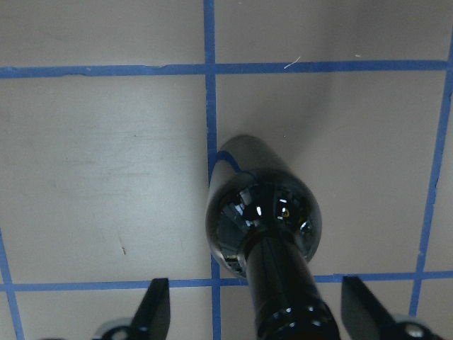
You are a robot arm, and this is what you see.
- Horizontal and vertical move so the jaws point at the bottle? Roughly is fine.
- 7 millimeters right, then 31 millimeters up.
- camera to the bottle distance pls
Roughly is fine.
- 179 millimeters.
